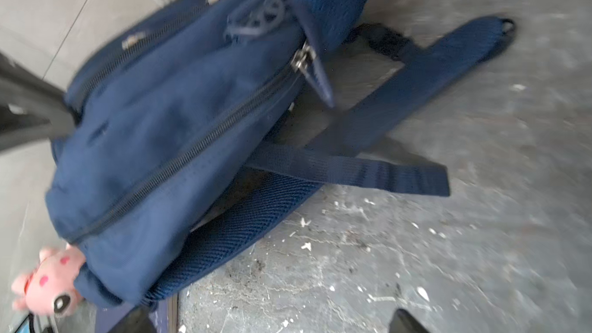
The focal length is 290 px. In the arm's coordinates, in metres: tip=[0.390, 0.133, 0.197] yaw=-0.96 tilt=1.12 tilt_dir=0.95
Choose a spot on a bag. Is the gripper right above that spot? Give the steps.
Bag: pixel (165, 129)
Spot straight below the gripper: (405, 329)
Offset right in the picture ~ -0.082 m
Offset up in the picture ~ 0.104 m
Picture right, in the arm's axes = (cos(yaw), sin(yaw)) = (cos(-0.96), sin(-0.96)) = (0.574, -0.819)
Picture up, in the arm's axes = (-sin(yaw), cos(yaw)) = (0.819, 0.574)
Move = offset right * picture right + offset up * picture up = -0.082 * (0.574, -0.819) + 0.104 * (0.819, 0.574) = (0.038, 0.127) m
Goal = tip + move = (0.390, 0.133) + (0.038, 0.127) = (0.428, 0.260) m
Distance to move = sqrt(0.038**2 + 0.127**2) = 0.133 m
Lined up (within 0.02 m)? 0.133 >= 0.02, so no
